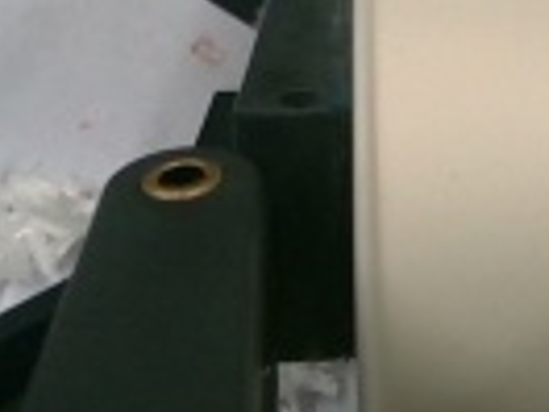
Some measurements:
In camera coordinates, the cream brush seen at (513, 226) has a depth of 0.072 metres.
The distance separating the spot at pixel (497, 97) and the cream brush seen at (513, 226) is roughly 0.012 metres.
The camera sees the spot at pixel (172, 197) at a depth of 0.077 metres.
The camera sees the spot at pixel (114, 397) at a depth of 0.057 metres.
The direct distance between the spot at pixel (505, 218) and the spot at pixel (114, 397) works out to 0.033 metres.
